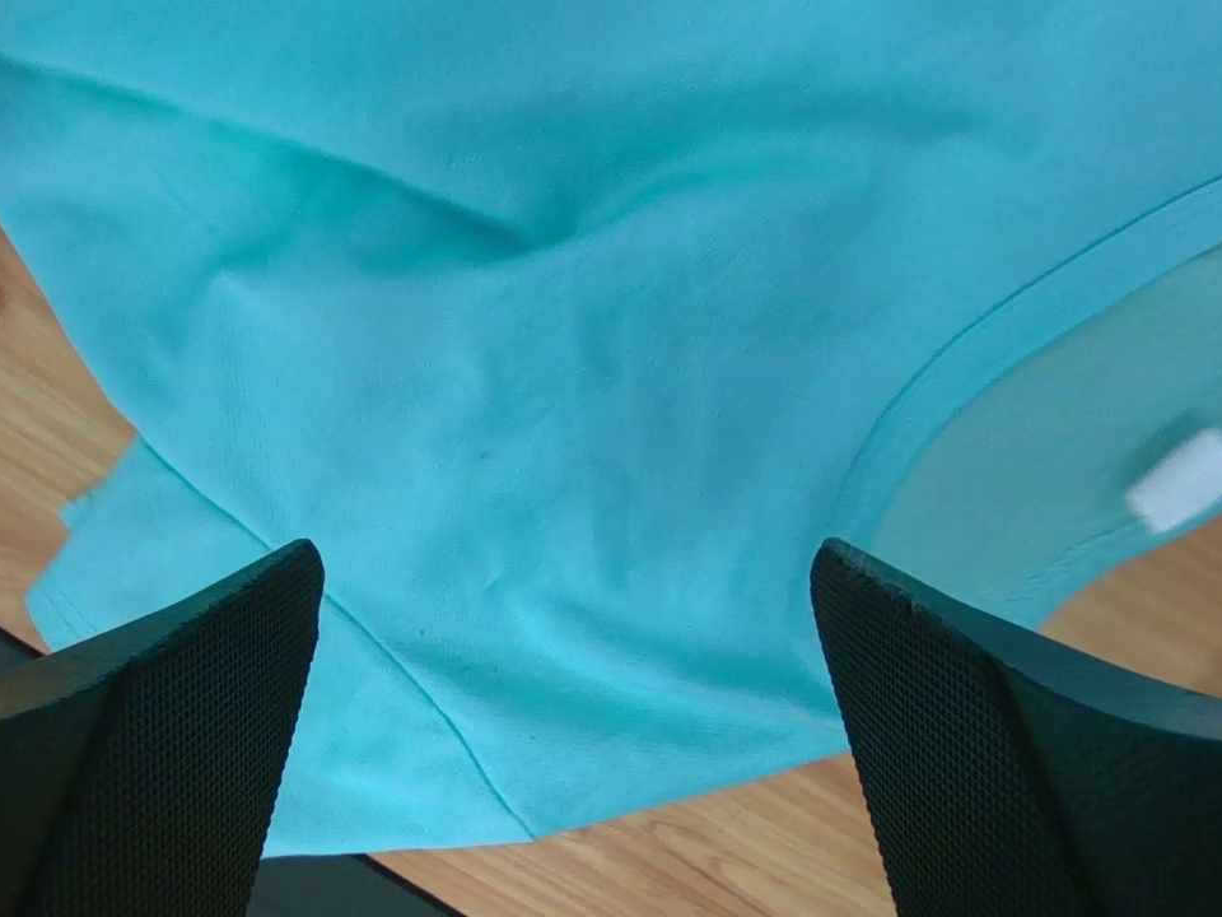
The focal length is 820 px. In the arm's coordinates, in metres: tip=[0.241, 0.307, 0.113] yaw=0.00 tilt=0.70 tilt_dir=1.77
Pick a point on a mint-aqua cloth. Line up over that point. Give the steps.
Mint-aqua cloth: at (577, 301)
Where the gripper would land: (629, 451)
Error right in the picture ≈ -0.014 m
Error up in the picture ≈ 0.043 m
Picture right, in the arm's axes = (cos(yaw), sin(yaw)) = (cos(0.00), sin(0.00)) = (1.000, 0.000)
Picture up, in the arm's axes = (-sin(yaw), cos(yaw)) = (0.000, 1.000)
Move = error right · picture right + error up · picture up = -0.014 · (1.000, 0.000) + 0.043 · (0.000, 1.000) = (-0.014, 0.043) m
New position = tip + move = (0.241, 0.307) + (-0.014, 0.043) = (0.227, 0.350) m
Length of the move = √((-0.014)² + 0.043²) = 0.045 m
Lined up before the move (within 0.02 m)? 0.045 ≥ 0.02, so no
